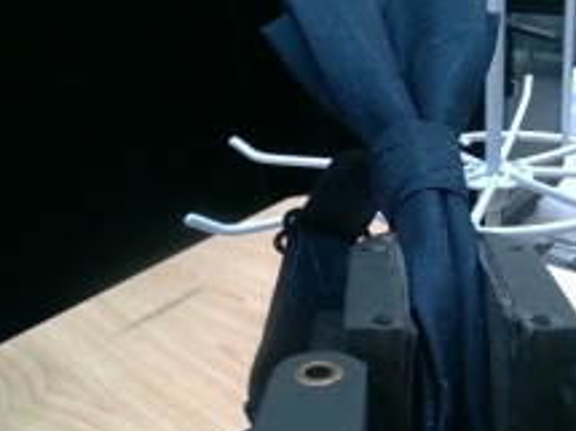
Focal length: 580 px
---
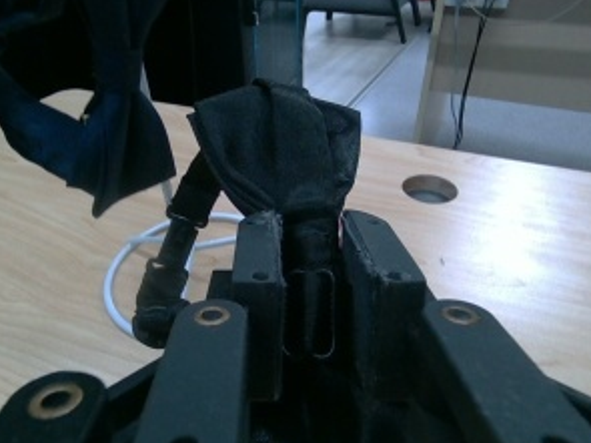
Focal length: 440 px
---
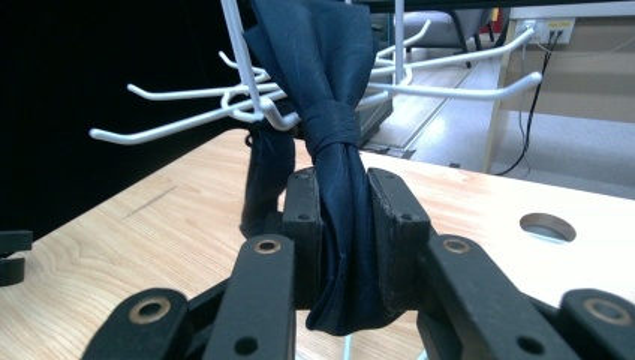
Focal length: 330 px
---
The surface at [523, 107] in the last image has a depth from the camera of 126.1 centimetres.
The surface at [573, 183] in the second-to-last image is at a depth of 41.2 centimetres.
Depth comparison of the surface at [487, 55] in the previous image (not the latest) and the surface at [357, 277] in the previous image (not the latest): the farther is the surface at [487, 55] in the previous image (not the latest).
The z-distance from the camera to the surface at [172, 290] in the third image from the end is 55.6 centimetres.
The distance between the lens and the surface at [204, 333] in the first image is 48.7 centimetres.
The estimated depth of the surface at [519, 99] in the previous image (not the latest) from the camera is 135.3 centimetres.
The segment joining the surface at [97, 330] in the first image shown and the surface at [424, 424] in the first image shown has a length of 47.1 centimetres.
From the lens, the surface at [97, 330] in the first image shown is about 51.5 centimetres away.
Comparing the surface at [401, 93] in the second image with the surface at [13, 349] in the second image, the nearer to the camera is the surface at [13, 349] in the second image.
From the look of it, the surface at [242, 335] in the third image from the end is 47.5 centimetres from the camera.
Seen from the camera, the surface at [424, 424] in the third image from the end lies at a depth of 8.2 centimetres.
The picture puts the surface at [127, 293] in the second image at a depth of 30.4 centimetres.
